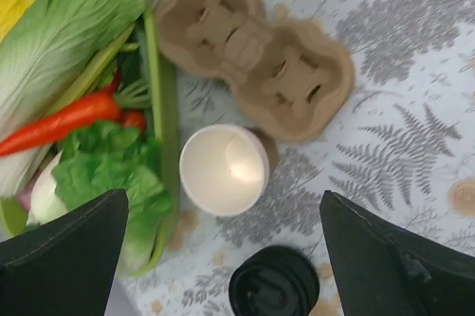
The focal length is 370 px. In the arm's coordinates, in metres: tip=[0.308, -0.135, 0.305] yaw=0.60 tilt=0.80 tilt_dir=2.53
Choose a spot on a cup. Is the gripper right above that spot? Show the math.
Cup: at (226, 164)
Spot straight below the gripper: (307, 142)
Error right in the image: about -0.082 m
Error up in the image: about -0.026 m
Image right, in the arm's axes = (cos(yaw), sin(yaw)) = (cos(0.60), sin(0.60)) = (0.825, 0.565)
Image up, in the arm's axes = (-sin(yaw), cos(yaw)) = (-0.565, 0.825)
Move = error right * image right + error up * image up = -0.082 * (0.825, 0.565) + (-0.026) * (-0.565, 0.825) = (-0.053, -0.068) m
Target = tip + move = (0.308, -0.135) + (-0.053, -0.068) = (0.255, -0.203) m
Length of the move = sqrt((-0.053)^2 + (-0.068)^2) = 0.086 m
Lined up (within 0.02 m)? 0.086 >= 0.02, so no
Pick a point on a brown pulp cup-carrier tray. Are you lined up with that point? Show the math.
Brown pulp cup-carrier tray: at (288, 75)
Spot straight below the gripper: (307, 142)
Error right in the image: about -0.027 m
Error up in the image: about 0.066 m
Image right, in the arm's axes = (cos(yaw), sin(yaw)) = (cos(0.60), sin(0.60)) = (0.825, 0.565)
Image up, in the arm's axes = (-sin(yaw), cos(yaw)) = (-0.565, 0.825)
Move = error right * image right + error up * image up = -0.027 * (0.825, 0.565) + 0.066 * (-0.565, 0.825) = (-0.060, 0.039) m
Target = tip + move = (0.308, -0.135) + (-0.060, 0.039) = (0.248, -0.096) m
Length of the move = sqrt((-0.060)^2 + 0.039^2) = 0.072 m
Lined up (within 0.02 m)? 0.072 >= 0.02, so no
